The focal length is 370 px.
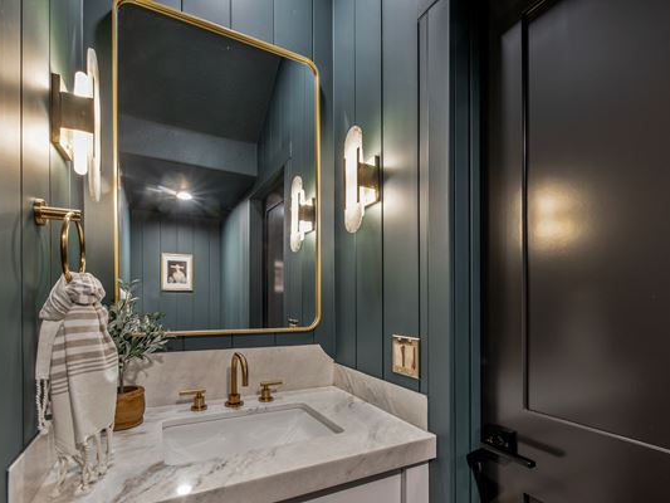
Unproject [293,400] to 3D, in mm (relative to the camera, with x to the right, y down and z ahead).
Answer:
(-151, 537, 1325)

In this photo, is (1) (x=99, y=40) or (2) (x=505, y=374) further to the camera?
(1) (x=99, y=40)

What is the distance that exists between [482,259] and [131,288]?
3.60 ft

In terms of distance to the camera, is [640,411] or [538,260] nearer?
[640,411]

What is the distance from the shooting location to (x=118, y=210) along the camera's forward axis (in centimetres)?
119

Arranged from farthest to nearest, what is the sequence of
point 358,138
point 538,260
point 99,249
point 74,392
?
point 358,138 > point 99,249 > point 538,260 > point 74,392

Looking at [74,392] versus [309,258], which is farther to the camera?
[309,258]

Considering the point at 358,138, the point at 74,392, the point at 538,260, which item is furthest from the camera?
the point at 358,138

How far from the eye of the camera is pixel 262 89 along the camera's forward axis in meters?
1.46

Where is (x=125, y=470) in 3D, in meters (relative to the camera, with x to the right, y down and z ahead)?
(-0.46, 0.48, 0.78)

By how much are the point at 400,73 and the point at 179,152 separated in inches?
32.1

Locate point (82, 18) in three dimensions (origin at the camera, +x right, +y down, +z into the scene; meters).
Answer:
(-0.80, -0.74, 1.14)

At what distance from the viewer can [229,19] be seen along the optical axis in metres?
1.41

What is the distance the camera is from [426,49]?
111 centimetres

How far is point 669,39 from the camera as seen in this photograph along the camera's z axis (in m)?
0.69

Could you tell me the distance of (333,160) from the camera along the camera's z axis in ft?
5.24

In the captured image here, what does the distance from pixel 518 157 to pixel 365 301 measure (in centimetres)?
68

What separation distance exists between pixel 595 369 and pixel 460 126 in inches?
26.6

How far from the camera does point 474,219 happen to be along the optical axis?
1.04m

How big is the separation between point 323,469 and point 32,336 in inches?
26.4

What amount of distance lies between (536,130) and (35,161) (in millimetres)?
1118

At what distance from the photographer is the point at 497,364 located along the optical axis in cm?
100

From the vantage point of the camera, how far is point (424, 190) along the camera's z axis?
1105 mm
